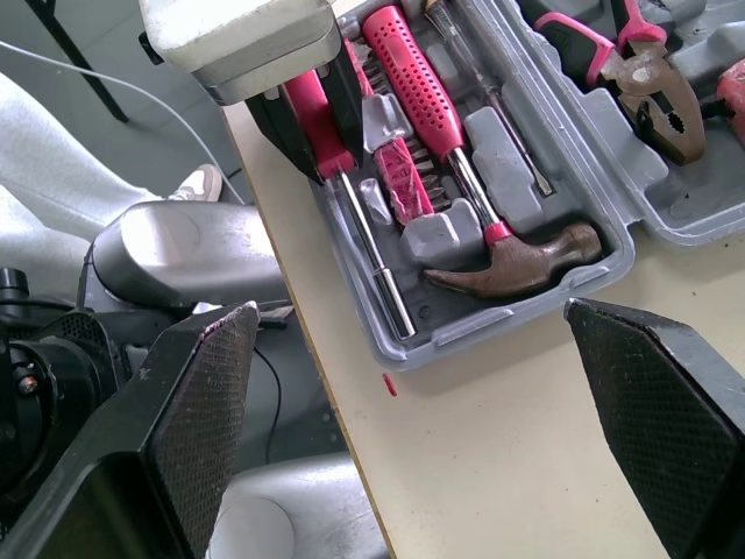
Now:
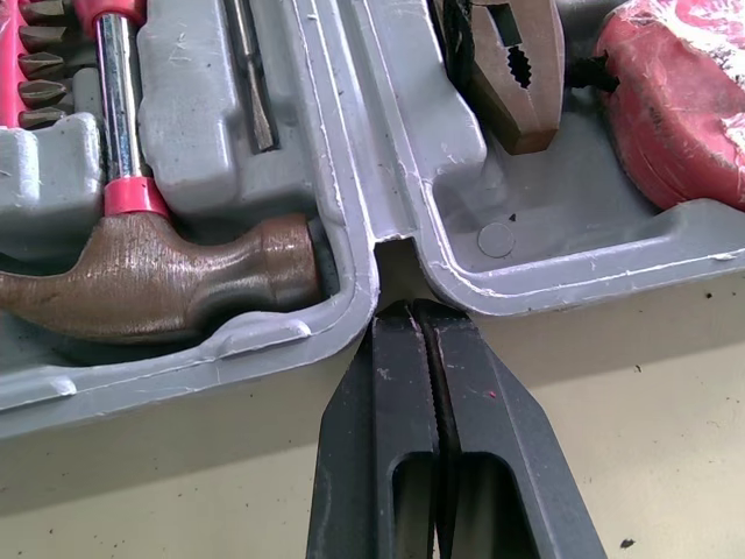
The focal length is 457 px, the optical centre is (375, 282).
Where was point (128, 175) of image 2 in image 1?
[493, 222]
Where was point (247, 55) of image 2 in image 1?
[525, 153]
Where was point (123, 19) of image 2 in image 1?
[460, 150]
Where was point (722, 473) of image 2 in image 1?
out of view
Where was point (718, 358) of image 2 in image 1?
out of view
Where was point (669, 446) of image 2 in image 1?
out of view
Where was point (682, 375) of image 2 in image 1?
out of view
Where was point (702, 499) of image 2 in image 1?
out of view
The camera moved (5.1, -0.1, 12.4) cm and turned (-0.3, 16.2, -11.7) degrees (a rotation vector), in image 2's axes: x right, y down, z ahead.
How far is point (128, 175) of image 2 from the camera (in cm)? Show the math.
Match in image 1: (493, 222)
Lens distortion: small
With the camera's turn undone = (493, 222) rotated by (0.3, -16.2, 11.7) degrees = (372, 233)
Parallax in x = 372 - 128 = 244 px
Pixels from centre = 372 - 375 = -3 px
Depth = (focal length * move right - pixels from centre * move ahead) / parallax = (457 * 5.1 - (-3) * 12.4) / 244 = (2330.7 - (-37.2)) / 244 = 2367.9 / 244 = 9.7 cm
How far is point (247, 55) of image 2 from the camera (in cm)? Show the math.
Match in image 1: (525, 153)
Lens distortion: small
With the camera's turn undone = (525, 153) rotated by (0.3, -16.2, 11.7) degrees = (413, 176)
Parallax in x = 413 - 247 = 166 px
Pixels from centre = 413 - 375 = 38 px
Depth = (focal length * move right - pixels from centre * move ahead) / parallax = (457 * 5.1 - 38 * 12.4) / 166 = (2330.7 - 471.2) / 166 = 1859.5 / 166 = 11.2 cm
